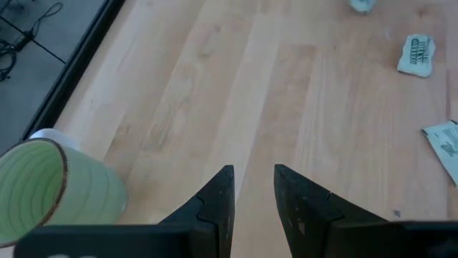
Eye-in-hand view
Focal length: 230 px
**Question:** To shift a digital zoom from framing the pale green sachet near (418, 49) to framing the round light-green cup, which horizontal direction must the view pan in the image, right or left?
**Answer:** Left.

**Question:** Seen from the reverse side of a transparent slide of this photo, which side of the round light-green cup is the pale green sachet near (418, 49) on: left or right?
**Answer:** Left.

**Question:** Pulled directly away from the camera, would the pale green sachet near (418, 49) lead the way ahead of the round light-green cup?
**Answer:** Yes.

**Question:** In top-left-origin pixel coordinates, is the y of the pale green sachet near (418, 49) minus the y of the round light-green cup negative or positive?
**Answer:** Negative.

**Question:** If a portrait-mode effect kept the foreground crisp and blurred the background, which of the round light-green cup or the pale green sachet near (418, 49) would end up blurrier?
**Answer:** The pale green sachet.

